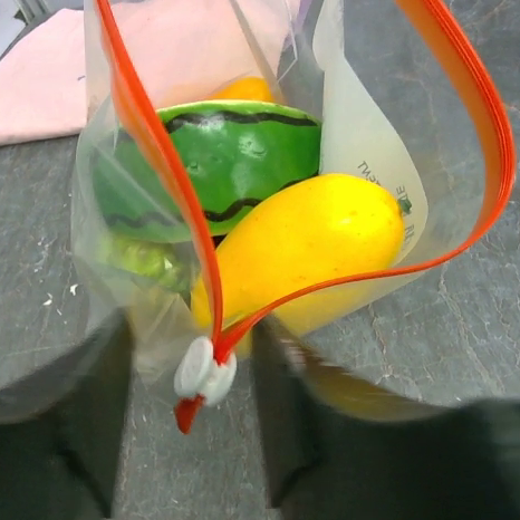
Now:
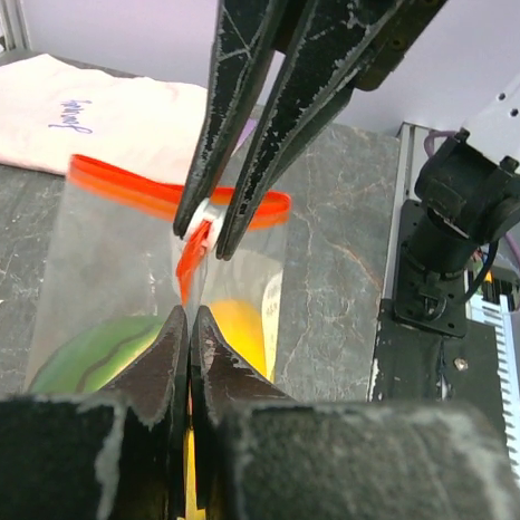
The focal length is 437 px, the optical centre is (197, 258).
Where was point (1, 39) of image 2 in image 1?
[19, 14]
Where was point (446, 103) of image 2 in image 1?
out of view
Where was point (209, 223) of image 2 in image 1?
moved
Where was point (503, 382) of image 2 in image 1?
out of view
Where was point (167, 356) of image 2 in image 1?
on the gripper
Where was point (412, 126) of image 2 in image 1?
out of view
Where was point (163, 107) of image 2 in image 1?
[199, 12]
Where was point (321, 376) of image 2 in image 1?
[500, 280]
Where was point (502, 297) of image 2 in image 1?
out of view
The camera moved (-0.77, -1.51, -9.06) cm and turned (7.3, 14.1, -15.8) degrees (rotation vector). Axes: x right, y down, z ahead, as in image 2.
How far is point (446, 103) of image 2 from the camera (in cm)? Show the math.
Match in image 1: out of view, so can't triangulate
Estimated depth: about 66.5 cm
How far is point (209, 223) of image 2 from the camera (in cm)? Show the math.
Match in image 1: it moved, so can't triangulate
Estimated depth: about 13.3 cm
